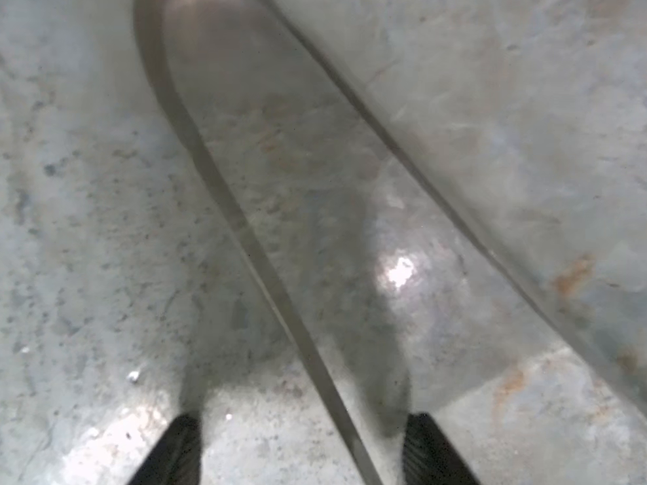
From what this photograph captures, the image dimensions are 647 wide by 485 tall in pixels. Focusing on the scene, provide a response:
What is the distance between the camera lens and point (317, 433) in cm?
10.6

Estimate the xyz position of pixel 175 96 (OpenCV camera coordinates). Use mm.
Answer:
(-26, -24, 75)

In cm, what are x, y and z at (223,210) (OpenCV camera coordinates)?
(-1.9, -0.6, 8.4)

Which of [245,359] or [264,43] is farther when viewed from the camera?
[245,359]

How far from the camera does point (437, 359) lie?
0.340 feet

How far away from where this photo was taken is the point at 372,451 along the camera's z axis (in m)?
0.110

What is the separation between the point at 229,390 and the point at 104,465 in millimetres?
32

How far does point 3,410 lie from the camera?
92mm

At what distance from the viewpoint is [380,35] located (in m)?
0.077

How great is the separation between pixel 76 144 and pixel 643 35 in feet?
0.359

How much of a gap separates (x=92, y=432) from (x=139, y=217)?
0.047 meters

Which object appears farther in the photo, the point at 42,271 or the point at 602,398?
the point at 602,398

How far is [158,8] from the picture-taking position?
69mm

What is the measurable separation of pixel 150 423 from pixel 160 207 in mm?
46

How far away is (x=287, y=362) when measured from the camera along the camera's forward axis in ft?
0.321

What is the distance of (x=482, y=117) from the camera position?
0.283 feet

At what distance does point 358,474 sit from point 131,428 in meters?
0.053

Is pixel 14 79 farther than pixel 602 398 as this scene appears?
No

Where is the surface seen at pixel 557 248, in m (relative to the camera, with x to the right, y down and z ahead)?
(0.050, 0.000, 0.099)

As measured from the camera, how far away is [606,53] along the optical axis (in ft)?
0.283
